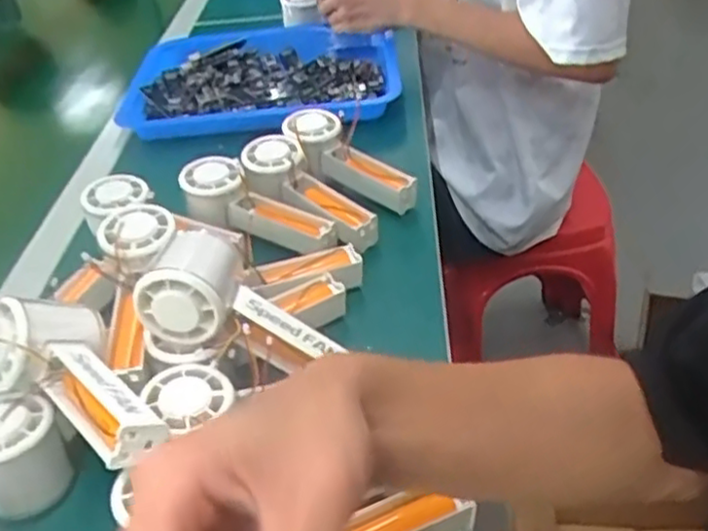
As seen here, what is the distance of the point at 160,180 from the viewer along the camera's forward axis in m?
0.855

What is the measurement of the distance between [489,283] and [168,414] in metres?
0.744

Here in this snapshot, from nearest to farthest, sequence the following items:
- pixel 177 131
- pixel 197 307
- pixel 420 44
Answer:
pixel 197 307 < pixel 177 131 < pixel 420 44

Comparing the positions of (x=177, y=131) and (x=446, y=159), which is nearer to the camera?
(x=177, y=131)

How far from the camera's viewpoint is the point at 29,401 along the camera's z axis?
1.427 feet

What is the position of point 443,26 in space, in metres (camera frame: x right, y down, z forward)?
(0.114, -0.301, 0.879)

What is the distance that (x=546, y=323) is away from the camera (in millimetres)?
1571

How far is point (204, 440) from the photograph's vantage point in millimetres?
217

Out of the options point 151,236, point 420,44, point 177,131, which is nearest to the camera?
point 151,236

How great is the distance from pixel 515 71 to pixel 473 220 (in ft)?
0.706

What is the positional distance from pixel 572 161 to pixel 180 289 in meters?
0.678

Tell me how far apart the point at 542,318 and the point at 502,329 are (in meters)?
0.109

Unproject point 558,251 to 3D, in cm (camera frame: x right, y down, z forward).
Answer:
(32.1, -2.2, 108.9)

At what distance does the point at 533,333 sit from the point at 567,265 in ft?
1.600

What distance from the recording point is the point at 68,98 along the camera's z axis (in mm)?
1333

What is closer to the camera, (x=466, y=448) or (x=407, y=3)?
(x=466, y=448)

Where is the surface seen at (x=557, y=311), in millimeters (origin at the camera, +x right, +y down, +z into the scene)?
(459, 104, 1563)

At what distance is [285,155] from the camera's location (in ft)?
2.094

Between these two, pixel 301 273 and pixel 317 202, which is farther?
pixel 317 202

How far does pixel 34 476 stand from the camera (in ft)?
1.423

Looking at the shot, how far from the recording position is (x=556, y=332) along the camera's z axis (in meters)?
1.529

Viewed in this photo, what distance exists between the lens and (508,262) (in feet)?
3.534

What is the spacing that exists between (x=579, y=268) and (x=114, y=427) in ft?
2.888
